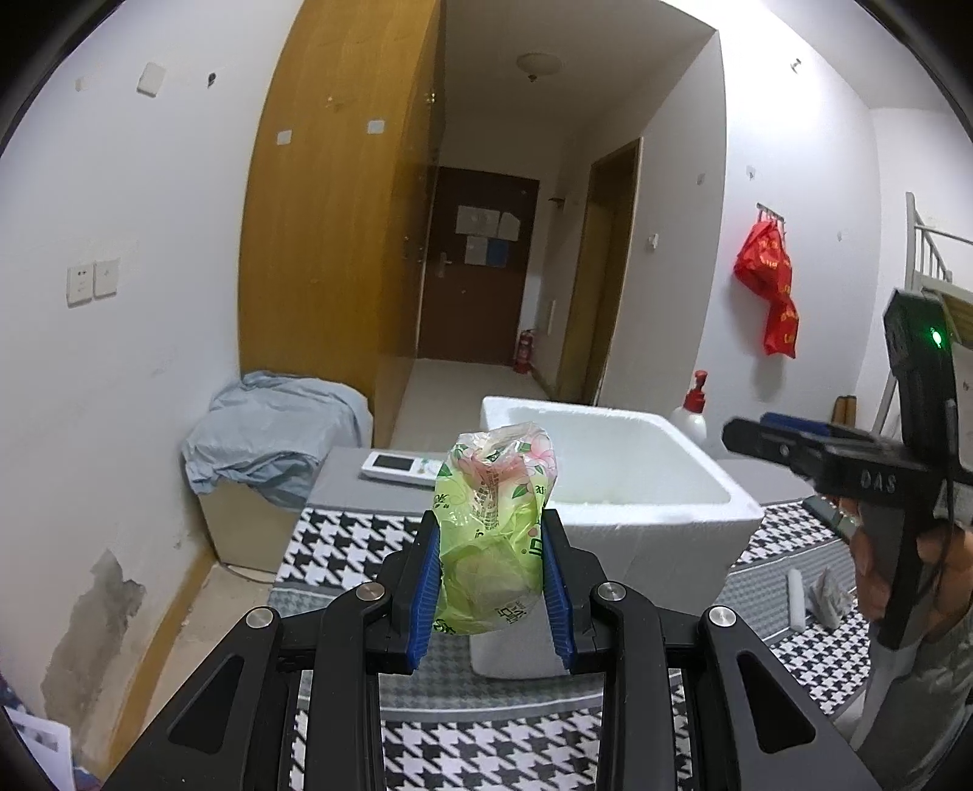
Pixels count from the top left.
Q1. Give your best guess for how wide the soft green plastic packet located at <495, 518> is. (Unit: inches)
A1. I'd estimate 1.2 inches.

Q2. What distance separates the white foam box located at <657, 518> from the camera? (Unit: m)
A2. Maybe 0.181 meters.

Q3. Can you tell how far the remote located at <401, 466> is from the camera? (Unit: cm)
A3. About 47.6 centimeters.

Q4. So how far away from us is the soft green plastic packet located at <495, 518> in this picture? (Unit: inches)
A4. Depth: 4.4 inches.

